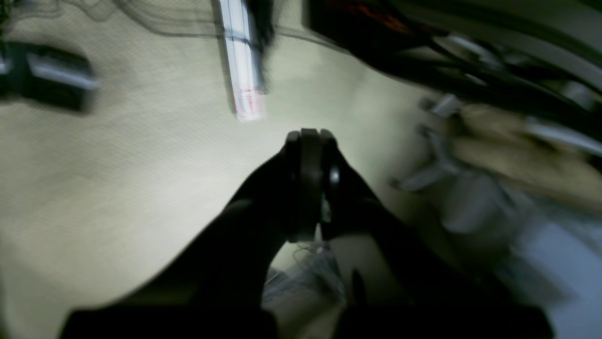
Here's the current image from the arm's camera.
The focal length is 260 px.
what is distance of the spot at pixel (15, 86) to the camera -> I'd say 39.1 centimeters.
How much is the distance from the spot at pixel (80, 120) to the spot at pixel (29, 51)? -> roughly 12.3 centimeters
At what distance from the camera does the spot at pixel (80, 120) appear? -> I'd say 46.6 centimeters.
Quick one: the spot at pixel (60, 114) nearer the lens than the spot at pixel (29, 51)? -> no
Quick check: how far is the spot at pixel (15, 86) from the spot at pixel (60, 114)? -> Close to 6.7 centimeters.
